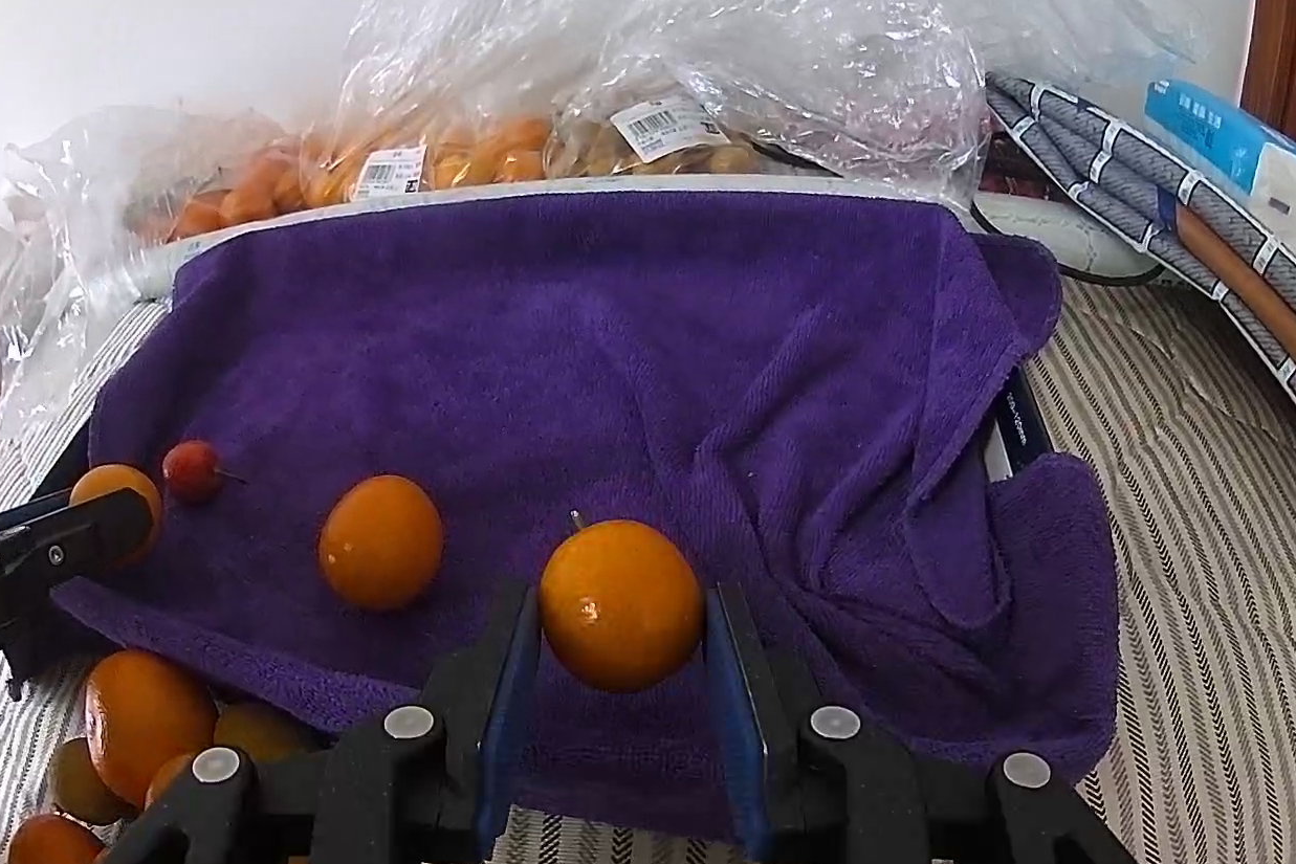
If someone behind the camera can't find the smooth orange at x=385, y=538, should I say check to the left or right of the large orange at x=617, y=591? Left.
Working right-to-left across the frame, which of the smooth orange at x=385, y=538 and the large orange at x=617, y=591 gets handled last, the large orange at x=617, y=591 or the smooth orange at x=385, y=538? The smooth orange.
